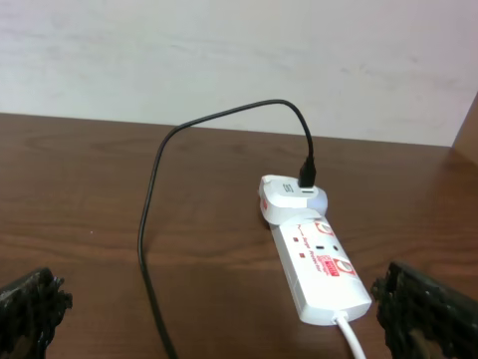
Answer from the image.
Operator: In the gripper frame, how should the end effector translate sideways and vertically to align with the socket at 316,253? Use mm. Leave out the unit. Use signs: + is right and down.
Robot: [100, 129]
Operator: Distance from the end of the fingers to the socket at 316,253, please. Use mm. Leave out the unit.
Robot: 249
